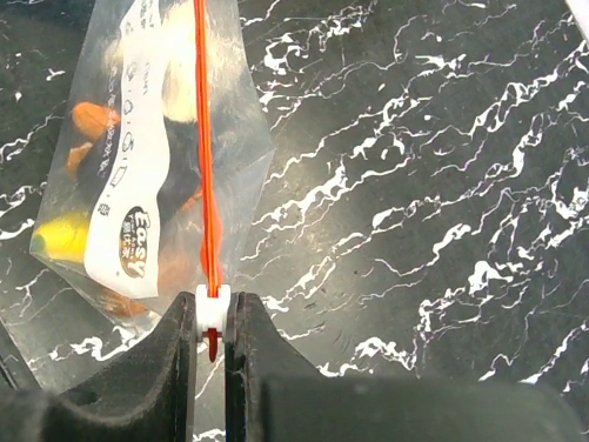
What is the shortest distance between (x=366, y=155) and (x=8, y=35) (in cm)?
33.3

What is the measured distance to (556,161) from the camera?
60.6 centimetres

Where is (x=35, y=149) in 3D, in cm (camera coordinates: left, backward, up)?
(20.8, -39.4, 5.8)

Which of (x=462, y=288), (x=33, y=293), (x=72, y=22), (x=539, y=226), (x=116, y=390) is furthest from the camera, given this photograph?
(x=539, y=226)

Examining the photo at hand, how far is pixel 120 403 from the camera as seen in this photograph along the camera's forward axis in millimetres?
67

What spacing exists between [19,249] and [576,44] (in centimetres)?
64.9

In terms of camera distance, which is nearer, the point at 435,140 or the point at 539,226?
the point at 435,140

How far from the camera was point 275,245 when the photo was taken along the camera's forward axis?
1.517ft

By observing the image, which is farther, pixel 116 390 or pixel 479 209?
pixel 479 209

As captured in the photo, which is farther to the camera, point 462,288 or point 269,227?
point 462,288

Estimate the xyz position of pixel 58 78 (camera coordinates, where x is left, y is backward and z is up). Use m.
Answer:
(0.195, -0.407, 0.118)

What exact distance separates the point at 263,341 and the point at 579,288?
0.592m

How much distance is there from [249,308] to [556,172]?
0.573 metres

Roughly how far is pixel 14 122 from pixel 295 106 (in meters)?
0.246

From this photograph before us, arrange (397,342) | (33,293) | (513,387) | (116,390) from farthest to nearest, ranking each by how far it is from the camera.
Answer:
(397,342), (33,293), (116,390), (513,387)

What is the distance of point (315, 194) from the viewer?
0.484 m

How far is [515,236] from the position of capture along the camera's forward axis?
1.869 ft

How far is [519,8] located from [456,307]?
0.351 meters

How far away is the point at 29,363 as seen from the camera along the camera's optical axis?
0.371 meters

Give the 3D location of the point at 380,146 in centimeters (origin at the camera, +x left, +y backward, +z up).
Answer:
(-8.3, -51.8, 7.3)

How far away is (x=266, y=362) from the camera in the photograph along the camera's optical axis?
8.8 cm

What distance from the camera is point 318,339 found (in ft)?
1.532

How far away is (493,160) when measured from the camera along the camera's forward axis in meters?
0.571
